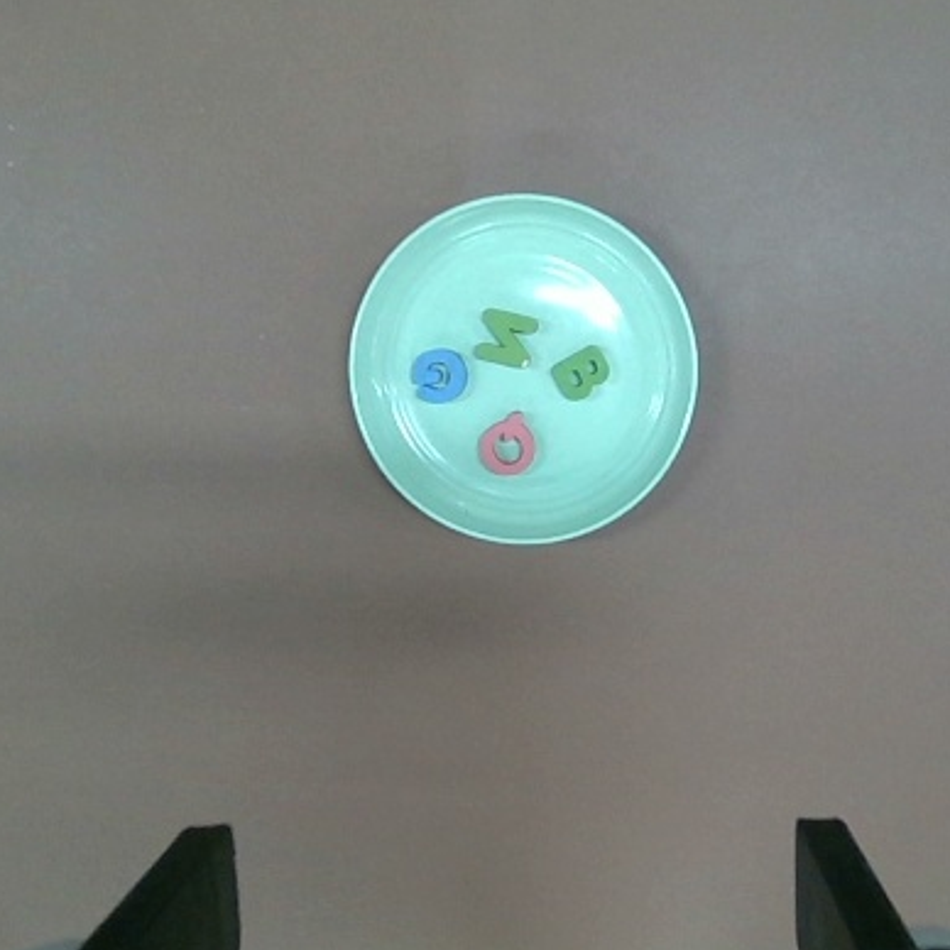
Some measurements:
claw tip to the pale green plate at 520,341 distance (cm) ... 42.2
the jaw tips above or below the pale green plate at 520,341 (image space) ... below
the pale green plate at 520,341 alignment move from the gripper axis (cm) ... left 1.9, up 10.3
